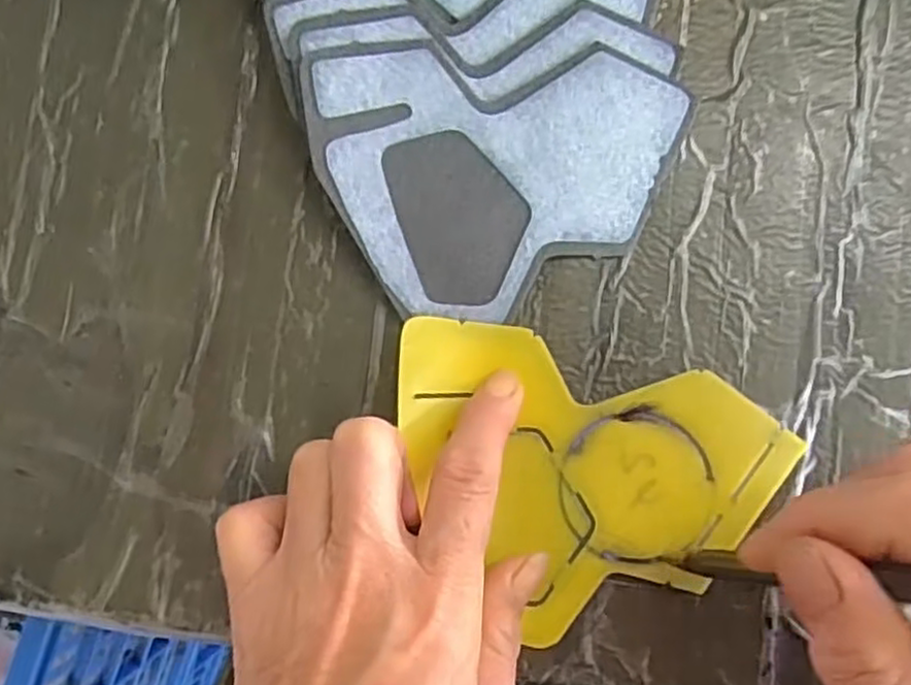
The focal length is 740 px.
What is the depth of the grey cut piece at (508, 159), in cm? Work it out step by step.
Edges: (304, 112), (688, 112)
Actual span ≈ 12.8 cm
Apparent span = 688 - 304 = 384 px
Depth = focal length * actual span / apparent span = 740 * 12.8 / 384 = 24.7 cm
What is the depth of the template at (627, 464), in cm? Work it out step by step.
Edges: (404, 446), (807, 446)
Actual span ≈ 12.8 cm
Apparent span = 807 - 404 = 403 px
Depth = focal length * actual span / apparent span = 740 * 12.8 / 403 = 23.5 cm
